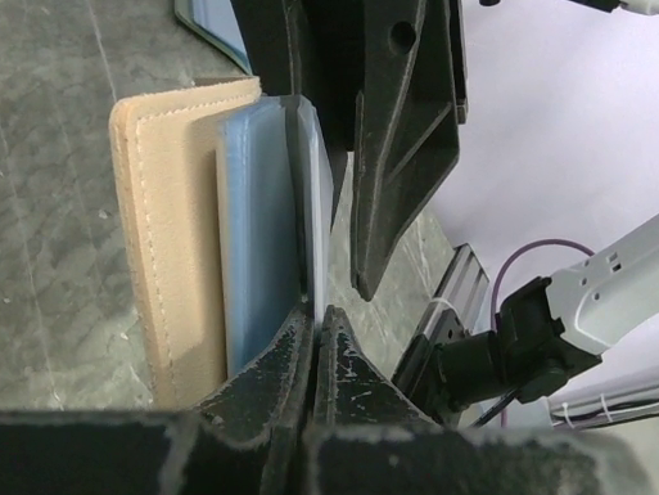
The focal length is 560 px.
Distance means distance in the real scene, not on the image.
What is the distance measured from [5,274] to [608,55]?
661mm

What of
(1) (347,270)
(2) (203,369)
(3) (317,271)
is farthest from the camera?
(1) (347,270)

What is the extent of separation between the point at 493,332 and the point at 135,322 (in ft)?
1.131

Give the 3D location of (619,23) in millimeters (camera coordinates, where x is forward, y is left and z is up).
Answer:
(628, -336, 259)

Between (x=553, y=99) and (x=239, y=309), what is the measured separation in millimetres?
671

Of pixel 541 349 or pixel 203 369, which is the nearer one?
pixel 203 369

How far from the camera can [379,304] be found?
518 millimetres

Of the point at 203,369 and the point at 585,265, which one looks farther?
the point at 585,265

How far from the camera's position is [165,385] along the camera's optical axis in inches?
4.30

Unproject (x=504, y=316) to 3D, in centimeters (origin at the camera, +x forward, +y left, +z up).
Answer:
(50.0, -15.9, -6.3)

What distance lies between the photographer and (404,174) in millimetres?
196

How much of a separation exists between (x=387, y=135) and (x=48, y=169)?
0.205 meters

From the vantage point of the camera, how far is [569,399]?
0.810m

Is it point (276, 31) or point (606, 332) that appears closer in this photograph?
point (276, 31)

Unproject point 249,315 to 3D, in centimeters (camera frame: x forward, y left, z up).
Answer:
(12.0, 1.7, -1.5)

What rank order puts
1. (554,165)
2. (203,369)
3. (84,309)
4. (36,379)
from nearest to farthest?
(203,369), (36,379), (84,309), (554,165)

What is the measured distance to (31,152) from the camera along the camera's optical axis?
0.285 meters

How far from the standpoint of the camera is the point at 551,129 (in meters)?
0.699

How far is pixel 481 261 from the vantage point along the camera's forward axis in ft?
2.637

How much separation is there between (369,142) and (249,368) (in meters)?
0.088

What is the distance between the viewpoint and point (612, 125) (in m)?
0.670

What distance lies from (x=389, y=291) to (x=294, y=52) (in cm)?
39.4

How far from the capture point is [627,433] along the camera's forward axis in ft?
3.249
